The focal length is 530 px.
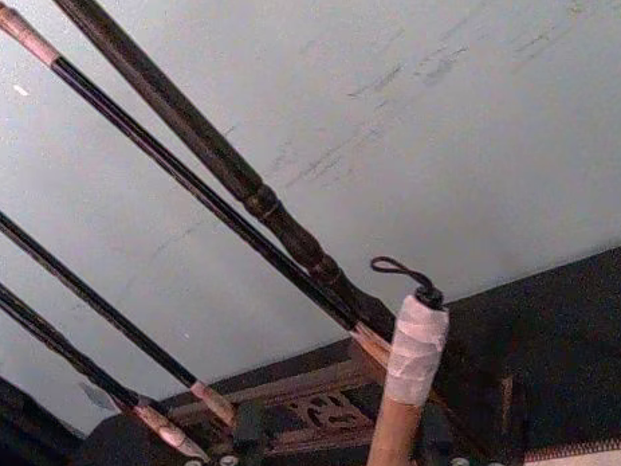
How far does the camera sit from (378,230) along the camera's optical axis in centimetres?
42.1

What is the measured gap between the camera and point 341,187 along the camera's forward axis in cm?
40.7

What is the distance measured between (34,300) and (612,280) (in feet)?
2.253

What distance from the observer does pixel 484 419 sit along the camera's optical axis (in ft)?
0.878

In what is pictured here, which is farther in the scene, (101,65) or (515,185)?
(101,65)

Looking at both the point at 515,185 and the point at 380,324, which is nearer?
the point at 380,324

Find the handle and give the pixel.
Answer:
[393, 443]

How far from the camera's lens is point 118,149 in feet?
1.529

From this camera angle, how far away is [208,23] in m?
0.357

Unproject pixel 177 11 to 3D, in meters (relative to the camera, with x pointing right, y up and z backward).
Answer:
(-0.089, 0.148, -0.360)

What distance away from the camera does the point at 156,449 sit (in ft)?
1.326

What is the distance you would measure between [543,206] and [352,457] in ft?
0.729

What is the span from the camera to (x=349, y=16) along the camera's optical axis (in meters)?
0.322

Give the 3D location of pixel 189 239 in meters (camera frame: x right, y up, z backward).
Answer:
(-0.117, -0.007, -0.513)

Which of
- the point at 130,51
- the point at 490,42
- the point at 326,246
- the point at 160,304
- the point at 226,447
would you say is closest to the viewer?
the point at 130,51

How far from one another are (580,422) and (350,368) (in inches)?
5.02

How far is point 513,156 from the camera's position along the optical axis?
13.46 inches

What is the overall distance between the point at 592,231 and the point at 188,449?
0.328 meters
